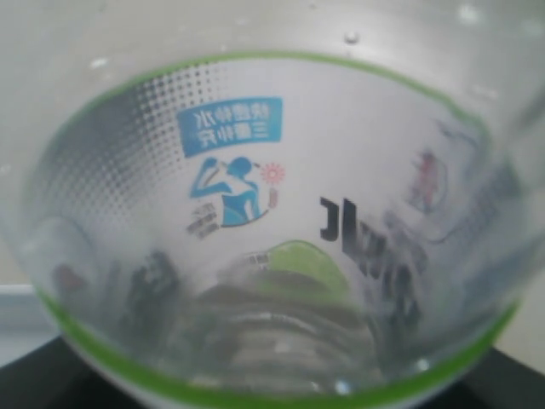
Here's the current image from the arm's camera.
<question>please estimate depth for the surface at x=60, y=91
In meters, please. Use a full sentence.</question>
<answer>The distance from the camera to the surface at x=60, y=91 is 0.334 meters.</answer>
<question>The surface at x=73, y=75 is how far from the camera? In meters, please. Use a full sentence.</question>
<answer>The camera depth at the surface at x=73, y=75 is 0.354 meters.</answer>
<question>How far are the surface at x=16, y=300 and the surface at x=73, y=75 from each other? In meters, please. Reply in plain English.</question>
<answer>Straight-line distance, the surface at x=16, y=300 to the surface at x=73, y=75: 0.228 meters.</answer>
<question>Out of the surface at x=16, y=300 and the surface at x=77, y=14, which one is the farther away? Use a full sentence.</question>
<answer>Between the surface at x=16, y=300 and the surface at x=77, y=14, the greater distance from the camera belongs to the surface at x=77, y=14.</answer>
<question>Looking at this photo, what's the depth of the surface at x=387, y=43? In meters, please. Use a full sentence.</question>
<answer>In camera coordinates, the surface at x=387, y=43 has a depth of 0.410 meters.</answer>
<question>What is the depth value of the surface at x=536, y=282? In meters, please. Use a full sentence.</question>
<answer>The camera is separated from the surface at x=536, y=282 by 0.205 meters.</answer>
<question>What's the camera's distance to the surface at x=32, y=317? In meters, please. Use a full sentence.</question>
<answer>Measured from the camera, the surface at x=32, y=317 is 0.180 meters away.</answer>
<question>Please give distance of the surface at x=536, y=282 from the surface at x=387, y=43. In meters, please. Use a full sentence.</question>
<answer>The actual distance between the surface at x=536, y=282 and the surface at x=387, y=43 is close to 0.277 meters.</answer>
